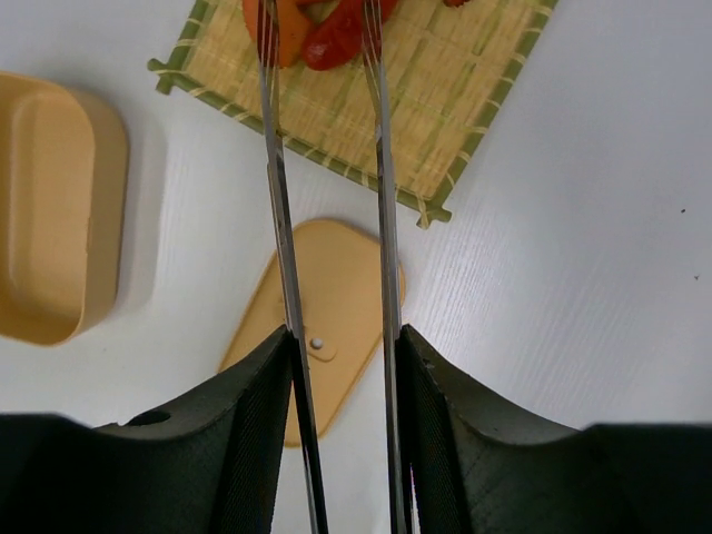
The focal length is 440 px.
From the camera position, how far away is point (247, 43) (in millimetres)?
292

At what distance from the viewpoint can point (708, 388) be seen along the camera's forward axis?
0.318 m

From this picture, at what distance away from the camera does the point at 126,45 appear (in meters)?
0.307

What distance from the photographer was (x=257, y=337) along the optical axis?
342 millimetres

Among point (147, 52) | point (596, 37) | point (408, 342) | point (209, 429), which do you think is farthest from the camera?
point (147, 52)

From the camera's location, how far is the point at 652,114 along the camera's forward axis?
0.919ft

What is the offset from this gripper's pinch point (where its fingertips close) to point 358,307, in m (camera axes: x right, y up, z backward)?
(0.006, -0.007, -0.178)

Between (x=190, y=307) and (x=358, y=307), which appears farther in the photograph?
(x=190, y=307)

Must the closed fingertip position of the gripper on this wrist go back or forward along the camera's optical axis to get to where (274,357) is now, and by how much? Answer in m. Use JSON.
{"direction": "back", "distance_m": 0.041}

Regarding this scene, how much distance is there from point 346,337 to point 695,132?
273mm

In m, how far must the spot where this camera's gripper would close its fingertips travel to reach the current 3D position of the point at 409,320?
0.187

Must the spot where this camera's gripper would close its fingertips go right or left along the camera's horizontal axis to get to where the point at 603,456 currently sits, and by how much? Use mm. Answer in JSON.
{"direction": "right", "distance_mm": 22}

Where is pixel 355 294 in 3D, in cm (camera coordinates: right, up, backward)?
(0.0, -1.7, -32.5)

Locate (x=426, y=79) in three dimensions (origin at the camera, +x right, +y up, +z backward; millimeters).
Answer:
(47, 127, -287)

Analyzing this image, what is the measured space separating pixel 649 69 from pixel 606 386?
0.726 feet

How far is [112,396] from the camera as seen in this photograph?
1.231 feet

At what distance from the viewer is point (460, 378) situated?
9.6cm

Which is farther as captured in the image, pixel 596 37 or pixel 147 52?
pixel 147 52

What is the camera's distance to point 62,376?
1.235 ft

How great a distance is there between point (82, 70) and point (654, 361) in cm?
47.0

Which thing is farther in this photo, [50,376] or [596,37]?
[50,376]

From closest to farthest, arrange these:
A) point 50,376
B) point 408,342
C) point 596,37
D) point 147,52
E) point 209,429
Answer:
point 209,429 < point 408,342 < point 596,37 < point 147,52 < point 50,376

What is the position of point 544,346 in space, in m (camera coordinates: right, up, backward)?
(0.141, -0.057, -0.324)

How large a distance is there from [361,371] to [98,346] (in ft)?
0.736

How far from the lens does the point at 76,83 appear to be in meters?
0.317

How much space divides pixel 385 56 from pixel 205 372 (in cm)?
27.8

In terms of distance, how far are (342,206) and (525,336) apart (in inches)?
6.57
